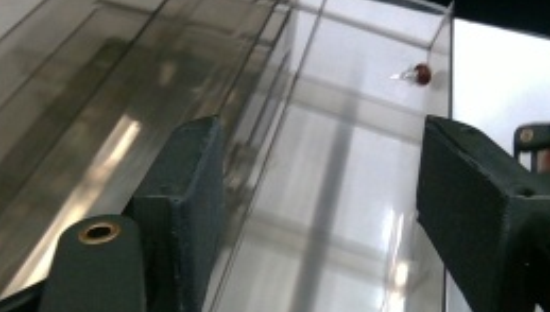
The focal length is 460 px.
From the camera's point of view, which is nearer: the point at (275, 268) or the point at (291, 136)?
The point at (275, 268)
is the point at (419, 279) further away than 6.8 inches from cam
Yes
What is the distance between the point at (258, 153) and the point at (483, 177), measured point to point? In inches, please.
Approximately 7.8 inches
